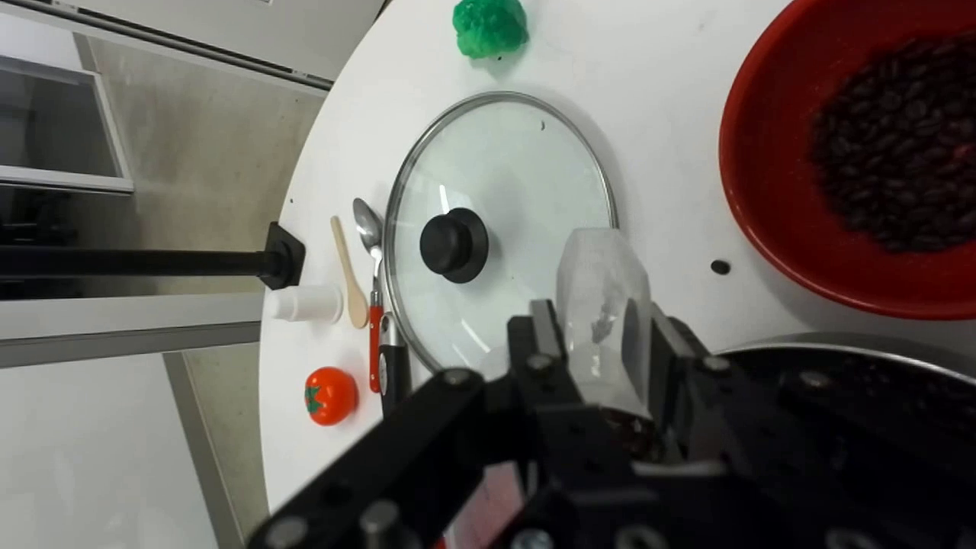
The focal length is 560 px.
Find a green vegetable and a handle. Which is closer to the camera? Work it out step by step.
Green vegetable: at (479, 43), depth: about 43.9 cm
Handle: at (377, 307), depth: about 57.3 cm
Comparison: 43.9 < 57.3
Closer to the camera: green vegetable
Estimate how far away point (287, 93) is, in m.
2.185
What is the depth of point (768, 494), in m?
0.084
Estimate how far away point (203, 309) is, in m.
1.957
